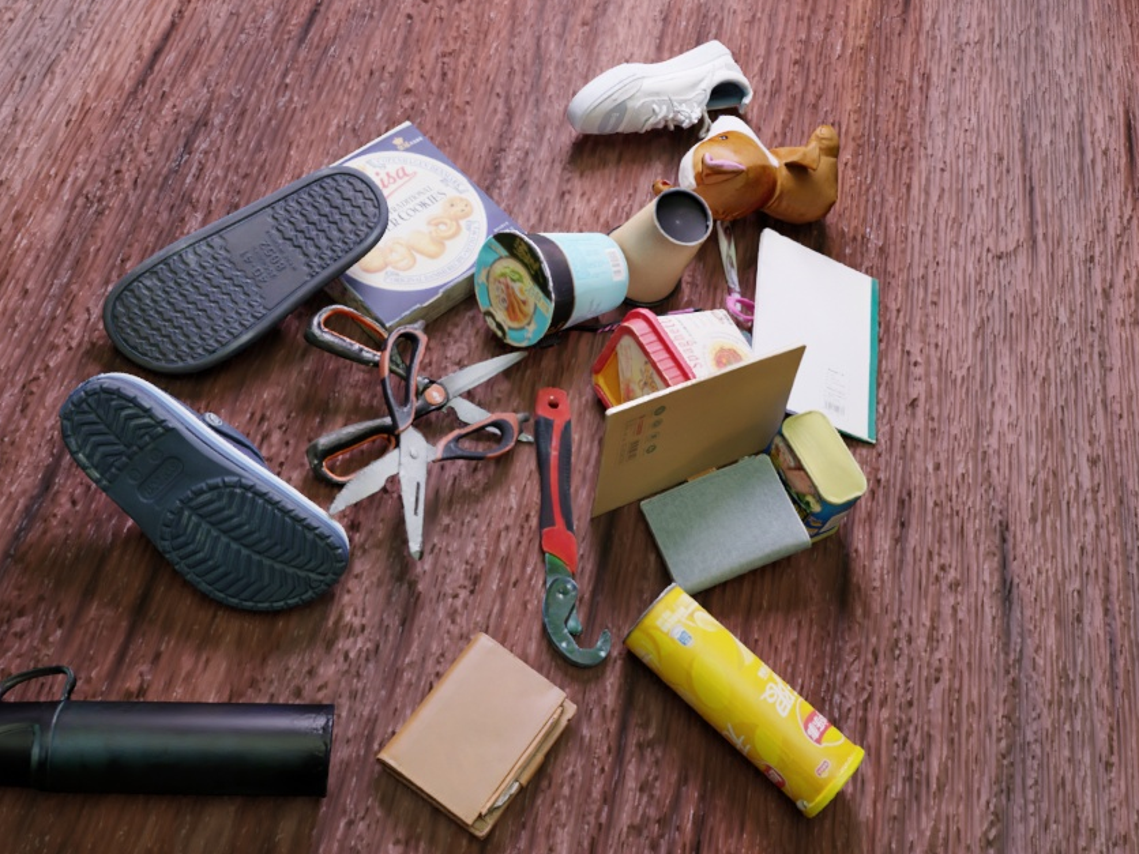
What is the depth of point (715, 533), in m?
1.13
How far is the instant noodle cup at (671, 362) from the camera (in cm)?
119.0
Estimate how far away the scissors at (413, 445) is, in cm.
108.5
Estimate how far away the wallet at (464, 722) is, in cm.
99.8
